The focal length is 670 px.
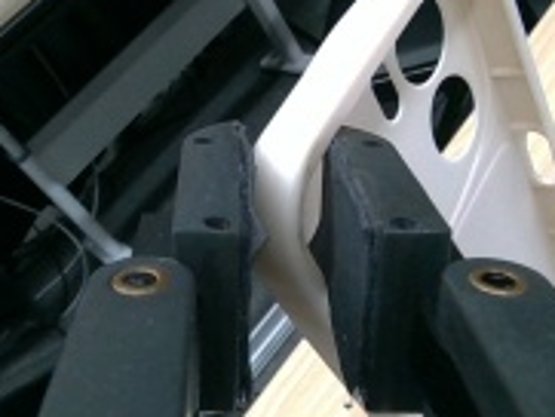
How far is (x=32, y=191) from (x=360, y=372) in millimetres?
1809

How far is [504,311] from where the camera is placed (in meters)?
0.072

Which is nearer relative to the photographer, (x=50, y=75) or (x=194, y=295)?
(x=194, y=295)

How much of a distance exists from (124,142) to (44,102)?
0.389 metres

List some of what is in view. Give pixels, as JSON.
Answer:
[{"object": "cream phone case", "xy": [449, 105]}]

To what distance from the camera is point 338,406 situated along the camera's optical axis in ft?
1.251

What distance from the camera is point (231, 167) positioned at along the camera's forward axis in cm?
9.9

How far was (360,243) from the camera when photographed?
8.6 centimetres

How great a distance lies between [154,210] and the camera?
1.744m

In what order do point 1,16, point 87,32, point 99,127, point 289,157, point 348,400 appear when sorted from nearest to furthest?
1. point 289,157
2. point 348,400
3. point 1,16
4. point 99,127
5. point 87,32

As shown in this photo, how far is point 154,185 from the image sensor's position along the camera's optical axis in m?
1.822

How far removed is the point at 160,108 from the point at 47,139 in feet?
2.109

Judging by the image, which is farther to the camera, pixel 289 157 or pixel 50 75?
pixel 50 75

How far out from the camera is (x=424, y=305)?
0.276ft

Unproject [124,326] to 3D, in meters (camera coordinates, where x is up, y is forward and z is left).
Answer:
(-0.012, 0.069, 0.016)

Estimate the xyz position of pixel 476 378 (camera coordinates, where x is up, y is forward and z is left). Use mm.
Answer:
(-17, 69, -20)

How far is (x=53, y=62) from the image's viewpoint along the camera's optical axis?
5.915ft

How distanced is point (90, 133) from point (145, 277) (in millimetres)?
1563
